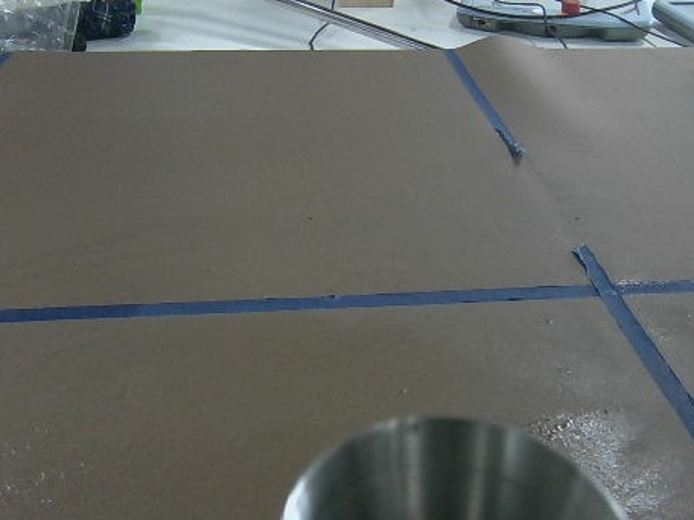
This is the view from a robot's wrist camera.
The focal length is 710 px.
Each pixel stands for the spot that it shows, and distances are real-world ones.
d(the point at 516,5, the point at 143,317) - 98.0 centimetres
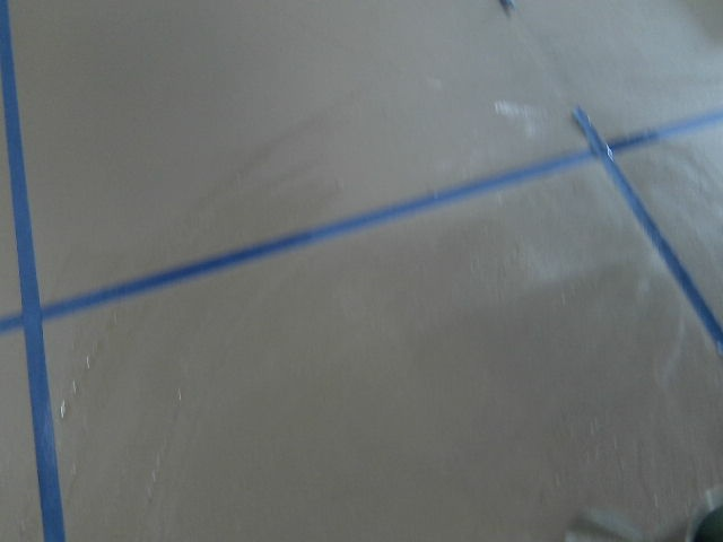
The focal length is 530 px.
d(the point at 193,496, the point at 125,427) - 5.5 centimetres
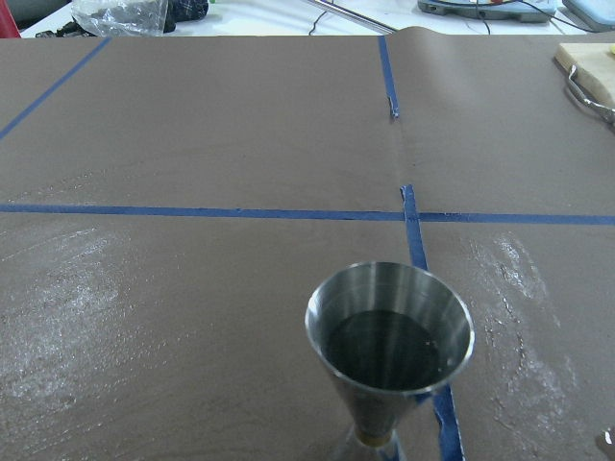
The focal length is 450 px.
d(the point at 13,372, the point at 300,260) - 18.2 centimetres
